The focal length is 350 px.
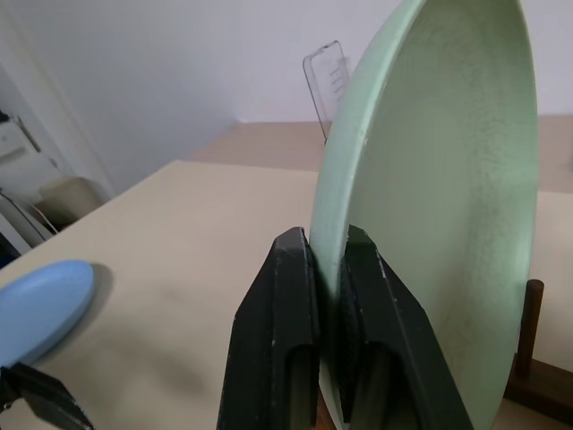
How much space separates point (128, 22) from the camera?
0.882 metres

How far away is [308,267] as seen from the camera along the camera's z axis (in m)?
0.070

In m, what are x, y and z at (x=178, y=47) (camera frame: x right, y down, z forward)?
(-0.244, -0.398, 0.838)

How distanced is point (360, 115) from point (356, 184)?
0.014 meters

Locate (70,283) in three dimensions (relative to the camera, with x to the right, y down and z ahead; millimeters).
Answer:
(-282, 93, 470)

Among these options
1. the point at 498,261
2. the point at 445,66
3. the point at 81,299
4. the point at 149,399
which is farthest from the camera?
the point at 81,299

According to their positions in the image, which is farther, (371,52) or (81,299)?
(81,299)

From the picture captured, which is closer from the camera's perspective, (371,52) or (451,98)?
(371,52)

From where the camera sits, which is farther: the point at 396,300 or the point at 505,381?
the point at 505,381

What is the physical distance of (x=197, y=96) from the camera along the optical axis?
901 mm

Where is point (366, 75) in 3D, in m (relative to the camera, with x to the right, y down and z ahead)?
(0.018, -0.029, 0.074)

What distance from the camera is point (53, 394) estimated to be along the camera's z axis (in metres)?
0.204

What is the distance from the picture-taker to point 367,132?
0.228 ft

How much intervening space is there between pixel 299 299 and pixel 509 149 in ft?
0.565

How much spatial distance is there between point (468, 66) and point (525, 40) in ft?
0.102

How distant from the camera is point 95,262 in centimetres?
51.9

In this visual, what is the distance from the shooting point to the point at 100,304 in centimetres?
42.8

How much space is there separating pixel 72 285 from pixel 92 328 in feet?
0.328

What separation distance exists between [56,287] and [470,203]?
1.666 ft

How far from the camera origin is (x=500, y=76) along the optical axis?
160 mm

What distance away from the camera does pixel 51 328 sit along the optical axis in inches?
16.02

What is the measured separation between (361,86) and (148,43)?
0.974 m

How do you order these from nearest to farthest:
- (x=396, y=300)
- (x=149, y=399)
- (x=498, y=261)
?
(x=396, y=300) < (x=498, y=261) < (x=149, y=399)
